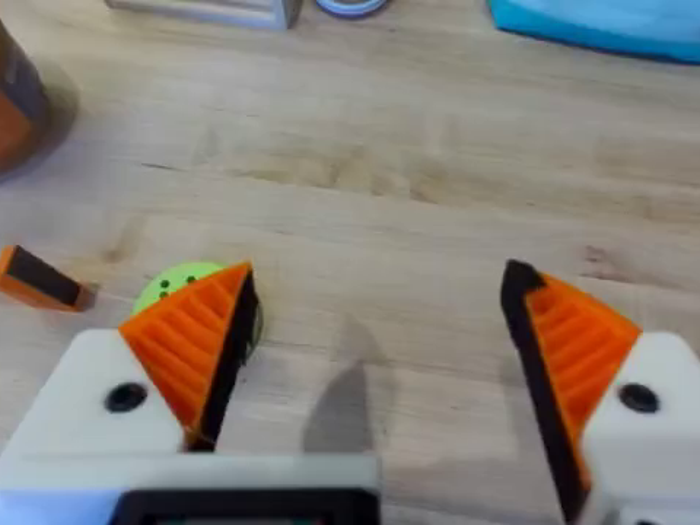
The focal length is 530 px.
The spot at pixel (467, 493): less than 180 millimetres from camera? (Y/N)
N
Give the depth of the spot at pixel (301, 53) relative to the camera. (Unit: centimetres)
Around 49.5 centimetres
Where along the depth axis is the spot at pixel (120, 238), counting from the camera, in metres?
Around 0.433 metres
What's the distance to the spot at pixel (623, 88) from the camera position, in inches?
Around 18.3 inches
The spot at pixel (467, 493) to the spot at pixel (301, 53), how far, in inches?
Around 15.6 inches
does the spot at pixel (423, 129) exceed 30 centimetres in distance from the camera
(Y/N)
Y
